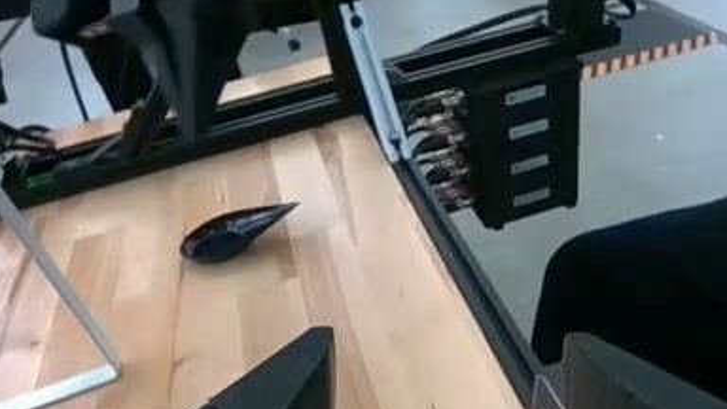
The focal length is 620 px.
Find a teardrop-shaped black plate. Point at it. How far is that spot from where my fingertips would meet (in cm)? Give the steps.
Where the fingertips would meet: pixel (455, 357), depth ≈ 11.0 cm
Teardrop-shaped black plate: pixel (214, 243), depth ≈ 46.1 cm
Ahead = object depth - fingertip depth = 46.1 - 11.0 = 35.1 cm
Right of the fingertips ≈ -14.9 cm
Down from the fingertips ≈ -2.4 cm
Straight-line distance = sqrt(ahead^2 + right^2 + down^2) = sqrt(35.1^2 + (-14.9)^2 + (-2.4)^2) = 38.2 cm
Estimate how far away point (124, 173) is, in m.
0.583
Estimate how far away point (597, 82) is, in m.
2.348
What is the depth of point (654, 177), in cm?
182.4
